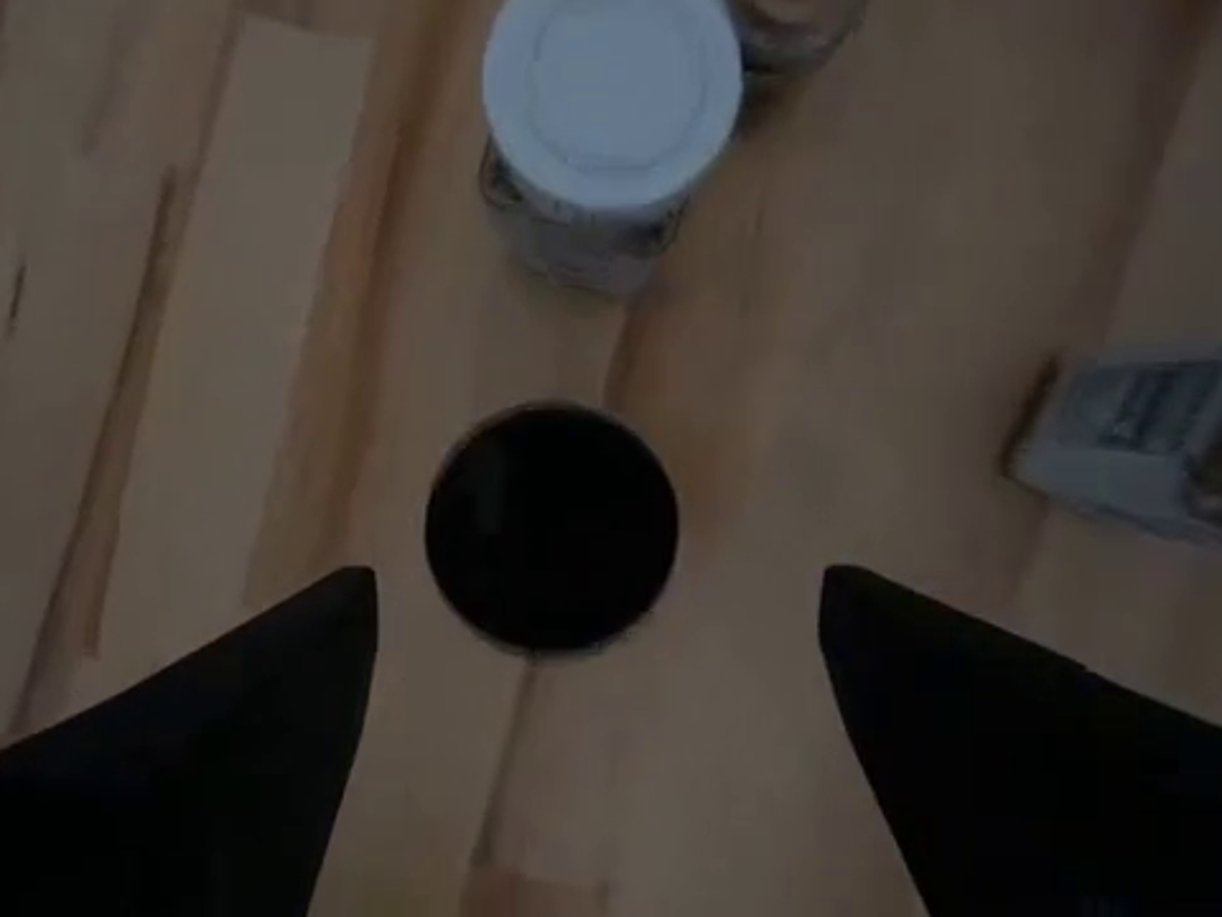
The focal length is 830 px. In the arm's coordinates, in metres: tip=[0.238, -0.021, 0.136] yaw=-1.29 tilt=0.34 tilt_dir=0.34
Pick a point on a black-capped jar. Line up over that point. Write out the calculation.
Black-capped jar: pixel (551, 528)
Where the gripper would land: (598, 579)
Offset right in the picture ~ -0.008 m
Offset up in the picture ~ 0.009 m
Picture right, in the arm's axes = (cos(yaw), sin(yaw)) = (cos(-1.29), sin(-1.29)) = (0.277, -0.961)
Picture up, in the arm's axes = (-sin(yaw), cos(yaw)) = (0.961, 0.277)
Move = offset right * picture right + offset up * picture up = -0.008 * (0.277, -0.961) + 0.009 * (0.961, 0.277) = (0.006, 0.010) m
Goal = tip + move = (0.238, -0.021) + (0.006, 0.010) = (0.244, -0.011) m
Length of the move = sqrt(0.006**2 + 0.010**2) = 0.012 m
Lined up before moving (within 0.02 m)? 0.012 < 0.02, so yes
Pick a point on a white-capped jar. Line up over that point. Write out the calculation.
White-capped jar: pixel (609, 115)
Where the gripper would land: (598, 579)
Offset right in the picture ~ 0.003 m
Offset up in the picture ~ 0.080 m
Picture right, in the arm's axes = (cos(yaw), sin(yaw)) = (cos(-1.29), sin(-1.29)) = (0.277, -0.961)
Picture up, in the arm's axes = (-sin(yaw), cos(yaw)) = (0.961, 0.277)
Move = offset right * picture right + offset up * picture up = 0.003 * (0.277, -0.961) + 0.080 * (0.961, 0.277) = (0.078, 0.019) m
Goal = tip + move = (0.238, -0.021) + (0.078, 0.019) = (0.316, -0.002) m
Length of the move = sqrt(0.078**2 + 0.019**2) = 0.080 m
Lined up before moving (within 0.02 m)? 0.080 >= 0.02, so no
